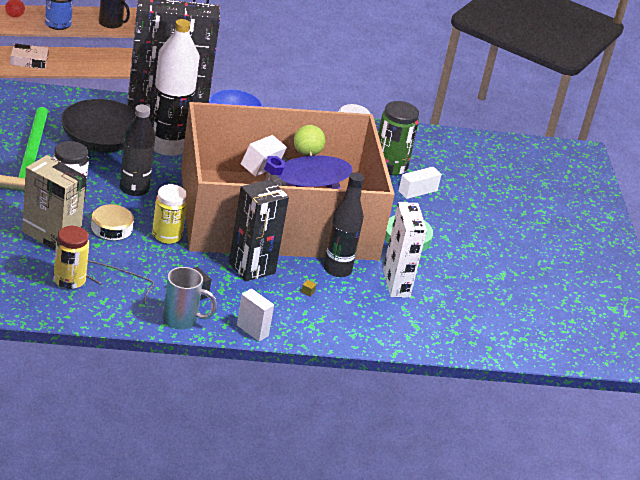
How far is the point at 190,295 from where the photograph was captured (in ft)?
10.06

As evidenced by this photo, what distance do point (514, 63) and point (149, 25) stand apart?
8.213ft

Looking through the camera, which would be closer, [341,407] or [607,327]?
[607,327]

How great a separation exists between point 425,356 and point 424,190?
1.833 feet

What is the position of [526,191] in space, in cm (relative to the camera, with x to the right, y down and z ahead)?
(47.0, -11.0, 369.1)

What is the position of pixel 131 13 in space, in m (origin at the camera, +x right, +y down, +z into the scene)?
(-0.617, -0.741, 5.310)

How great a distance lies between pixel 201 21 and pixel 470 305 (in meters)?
0.86

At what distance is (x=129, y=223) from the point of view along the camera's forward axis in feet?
10.84

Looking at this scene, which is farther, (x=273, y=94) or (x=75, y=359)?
(x=273, y=94)

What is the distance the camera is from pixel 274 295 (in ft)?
10.64

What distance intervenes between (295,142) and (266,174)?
10.7cm

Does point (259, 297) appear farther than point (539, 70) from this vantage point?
No

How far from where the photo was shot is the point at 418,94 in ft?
18.05

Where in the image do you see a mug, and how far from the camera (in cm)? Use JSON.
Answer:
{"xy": [185, 298], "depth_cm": 306.8}

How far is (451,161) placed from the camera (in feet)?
12.28

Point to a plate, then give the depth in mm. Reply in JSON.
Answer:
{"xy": [315, 171], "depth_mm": 3420}

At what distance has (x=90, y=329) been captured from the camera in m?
3.07

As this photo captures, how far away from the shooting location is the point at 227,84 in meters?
5.36

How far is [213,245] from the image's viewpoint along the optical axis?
331.5 cm
